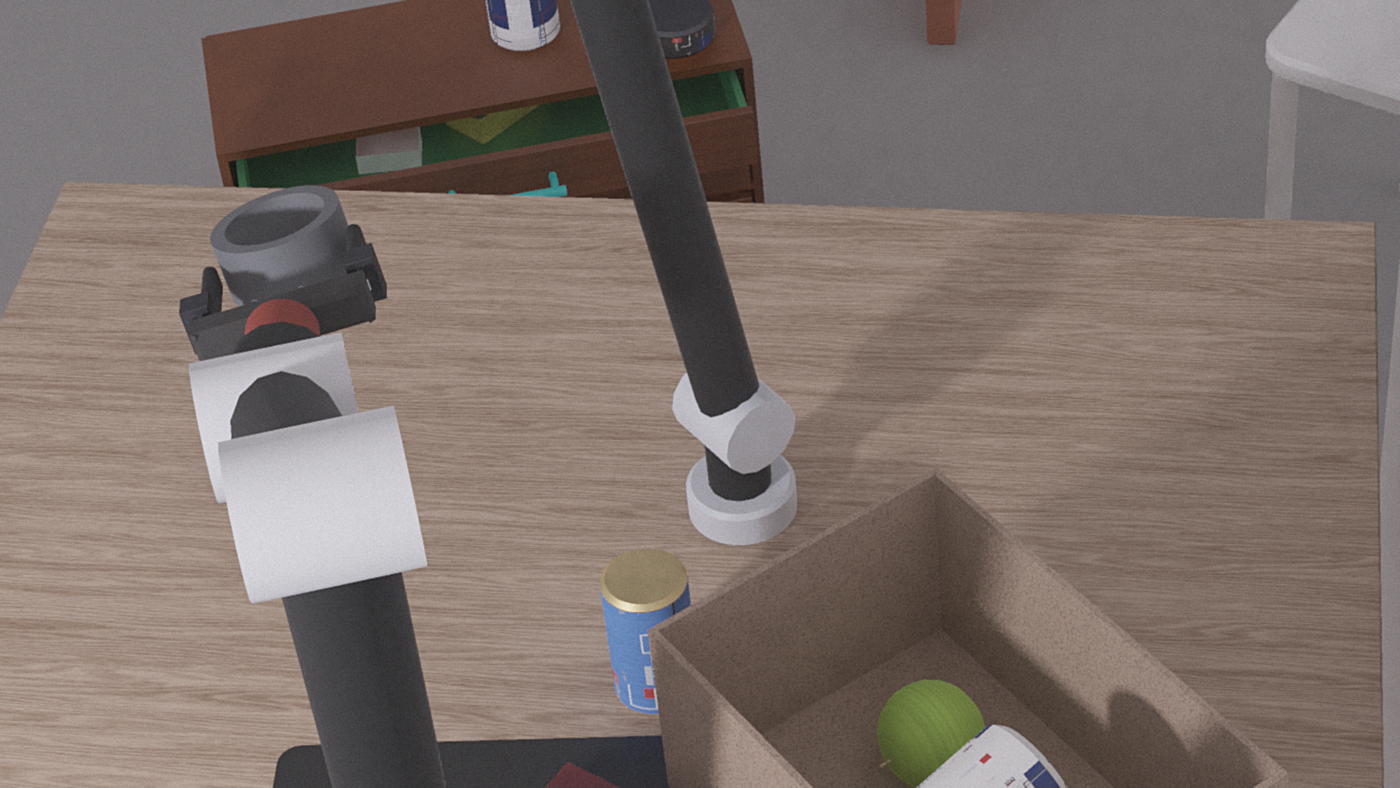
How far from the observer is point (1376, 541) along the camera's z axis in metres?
2.469

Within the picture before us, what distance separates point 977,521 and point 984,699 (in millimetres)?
161

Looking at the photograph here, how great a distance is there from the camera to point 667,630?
2.233 m

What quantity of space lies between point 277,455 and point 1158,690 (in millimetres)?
724

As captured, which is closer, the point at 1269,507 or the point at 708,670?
the point at 708,670

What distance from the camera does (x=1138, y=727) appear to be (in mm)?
2227

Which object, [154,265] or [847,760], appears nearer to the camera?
[847,760]

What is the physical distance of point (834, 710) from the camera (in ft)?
7.811

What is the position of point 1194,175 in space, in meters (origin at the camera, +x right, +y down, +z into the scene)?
(0.605, -0.267, 3.834)

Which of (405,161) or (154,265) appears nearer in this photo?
(154,265)

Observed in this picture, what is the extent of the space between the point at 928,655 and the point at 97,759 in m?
0.644

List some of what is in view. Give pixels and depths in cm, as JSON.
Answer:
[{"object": "can", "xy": [635, 610], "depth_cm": 231.5}]

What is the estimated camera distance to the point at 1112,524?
2.507 m

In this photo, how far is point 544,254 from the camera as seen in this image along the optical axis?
110.75 inches

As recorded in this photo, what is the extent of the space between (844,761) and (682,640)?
0.594ft

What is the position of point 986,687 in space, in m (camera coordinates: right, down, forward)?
(0.218, 0.223, 2.385)

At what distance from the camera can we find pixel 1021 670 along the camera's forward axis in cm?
234.6

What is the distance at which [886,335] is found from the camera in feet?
8.844
